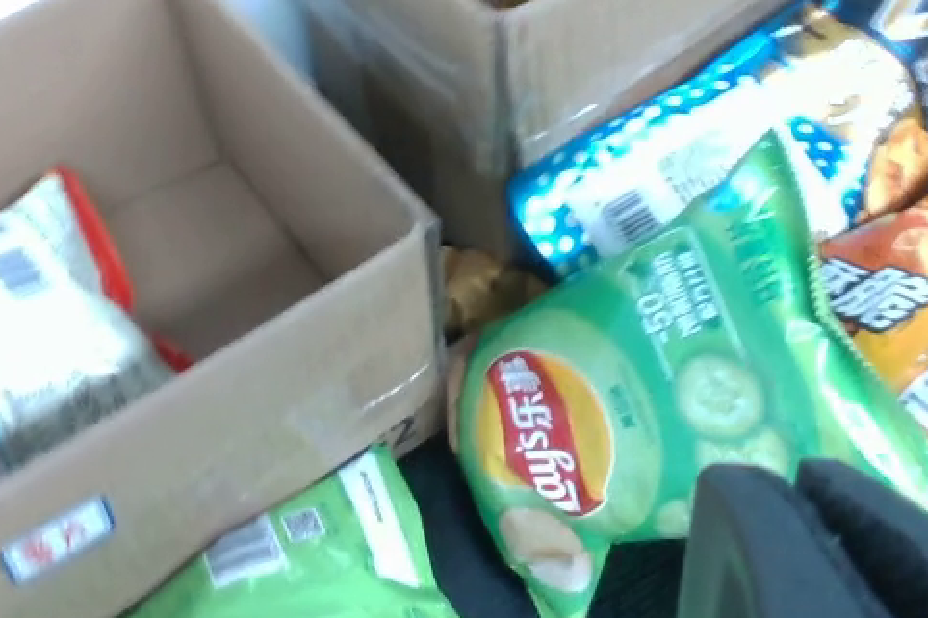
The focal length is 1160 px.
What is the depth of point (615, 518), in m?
0.415
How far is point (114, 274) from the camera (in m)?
0.509
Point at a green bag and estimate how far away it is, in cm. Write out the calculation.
Position in the image: (696, 353)
Endpoints: (479, 509), (841, 329)
Apparent size = √((841 − 479)² + (509 − 329)²) = 404 px
Actual size ≈ 14.4 cm
Distance = focal length × actual size ÷ apparent size = 1160 × 14.4 ÷ 404 = 41.3 cm
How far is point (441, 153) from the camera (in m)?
0.498
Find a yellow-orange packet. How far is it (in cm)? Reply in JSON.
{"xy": [882, 268], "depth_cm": 45.9}
